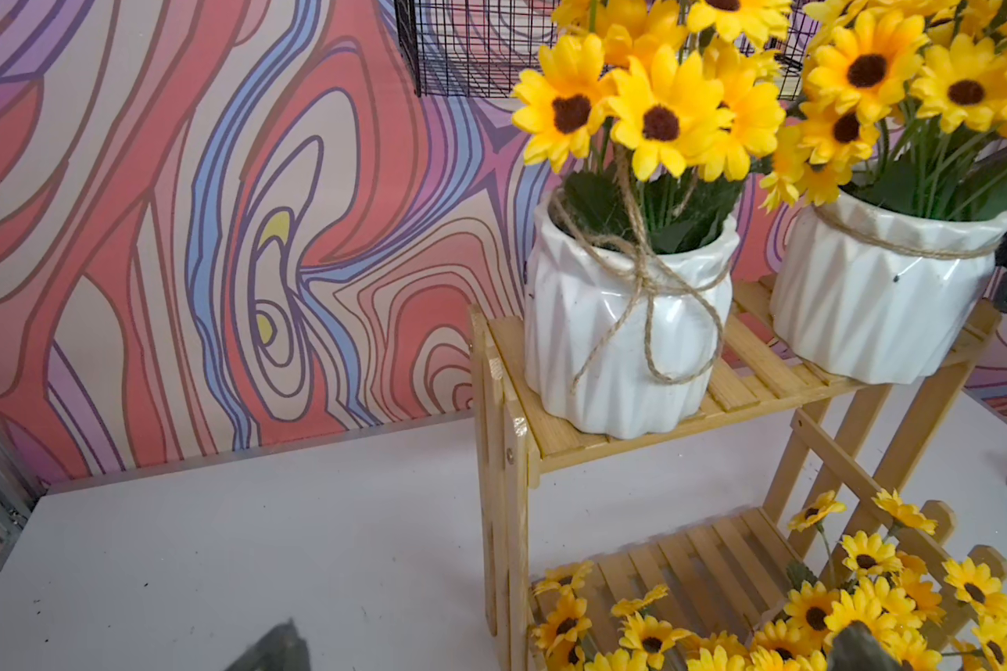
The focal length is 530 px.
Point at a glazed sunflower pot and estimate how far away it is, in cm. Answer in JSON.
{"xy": [869, 306], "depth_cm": 24.8}
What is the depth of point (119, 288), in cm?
48.5
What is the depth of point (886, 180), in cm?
23.6
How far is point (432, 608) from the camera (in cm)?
46.0
